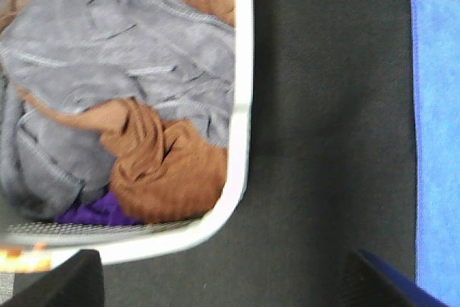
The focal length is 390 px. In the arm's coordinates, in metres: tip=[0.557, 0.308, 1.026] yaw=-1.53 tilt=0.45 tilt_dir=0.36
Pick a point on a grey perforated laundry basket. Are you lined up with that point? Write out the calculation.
Grey perforated laundry basket: at (4, 237)
Where the gripper would land: (258, 223)
Error right in the image ≈ -0.183 m
Error up in the image ≈ -0.008 m
Image right, in the arm's axes = (cos(yaw), sin(yaw)) = (cos(-1.53), sin(-1.53)) = (0.041, -0.999)
Image up, in the arm's axes = (-sin(yaw), cos(yaw)) = (0.999, 0.041)
Move = error right × image right + error up × image up = -0.183 × (0.041, -0.999) + (-0.008) × (0.999, 0.041) = (-0.015, 0.182) m
Target = tip + move = (0.557, 0.308) + (-0.015, 0.182) = (0.542, 0.490) m
Distance to move = √((-0.015)² + 0.182²) = 0.183 m
Lined up (within 0.02 m)? 0.183 ≥ 0.02, so no
